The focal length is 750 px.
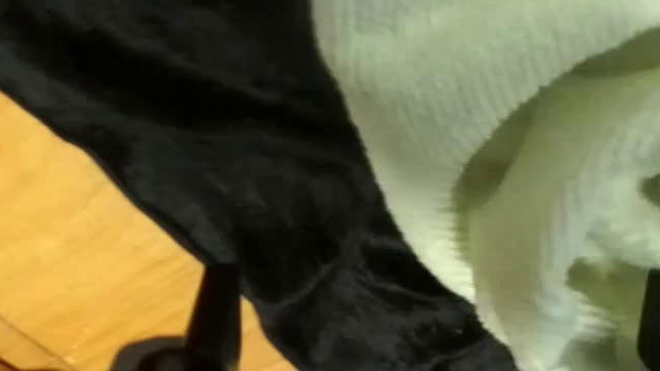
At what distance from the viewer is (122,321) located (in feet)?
0.85

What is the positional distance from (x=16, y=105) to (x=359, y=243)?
0.349 feet

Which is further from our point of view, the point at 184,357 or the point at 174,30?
the point at 174,30

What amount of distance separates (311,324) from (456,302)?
48 millimetres

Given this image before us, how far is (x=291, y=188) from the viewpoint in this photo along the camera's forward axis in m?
0.21

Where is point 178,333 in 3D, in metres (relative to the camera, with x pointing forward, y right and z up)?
(0.263, -0.053, -0.052)

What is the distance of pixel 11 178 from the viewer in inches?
8.77

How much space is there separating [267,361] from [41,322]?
0.08 meters

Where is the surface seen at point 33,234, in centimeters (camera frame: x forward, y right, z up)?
(23.6, -9.5, -1.6)

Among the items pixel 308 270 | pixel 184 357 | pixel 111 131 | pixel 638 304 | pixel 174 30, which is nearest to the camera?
pixel 184 357

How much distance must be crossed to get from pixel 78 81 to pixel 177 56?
28 mm

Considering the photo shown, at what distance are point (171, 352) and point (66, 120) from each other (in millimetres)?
110

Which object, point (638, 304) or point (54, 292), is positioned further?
point (54, 292)

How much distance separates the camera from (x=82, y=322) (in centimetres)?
26.1

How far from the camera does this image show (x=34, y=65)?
0.637 feet

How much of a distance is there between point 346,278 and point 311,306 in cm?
1.7

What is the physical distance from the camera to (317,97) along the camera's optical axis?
0.20m

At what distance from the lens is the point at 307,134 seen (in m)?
0.20

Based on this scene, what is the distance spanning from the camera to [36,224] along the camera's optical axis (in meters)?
0.23

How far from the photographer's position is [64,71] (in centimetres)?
19.4

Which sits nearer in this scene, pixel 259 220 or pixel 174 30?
pixel 174 30

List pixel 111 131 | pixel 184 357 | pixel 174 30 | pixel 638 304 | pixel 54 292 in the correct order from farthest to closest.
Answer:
pixel 54 292 > pixel 111 131 > pixel 174 30 > pixel 638 304 > pixel 184 357

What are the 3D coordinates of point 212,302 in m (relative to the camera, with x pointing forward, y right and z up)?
(0.136, -0.021, -0.021)
